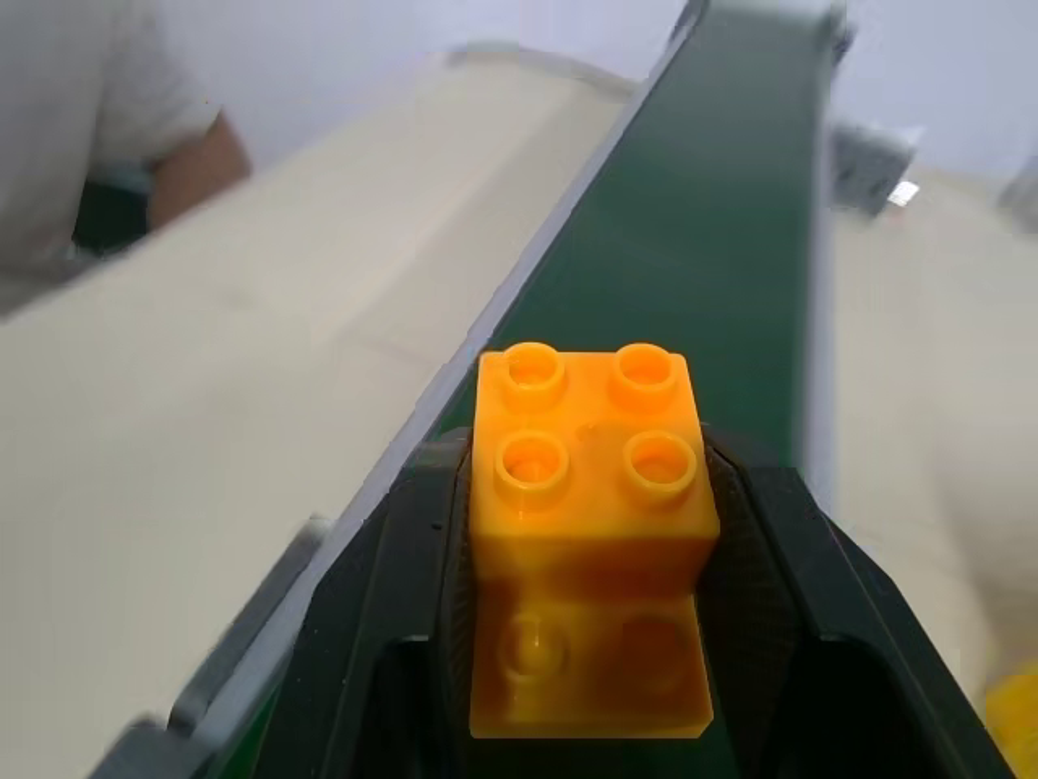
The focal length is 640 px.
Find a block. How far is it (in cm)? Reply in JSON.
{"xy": [596, 516], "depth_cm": 7.8}
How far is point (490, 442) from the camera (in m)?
0.088
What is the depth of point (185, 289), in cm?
26.6
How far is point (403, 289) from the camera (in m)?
0.288
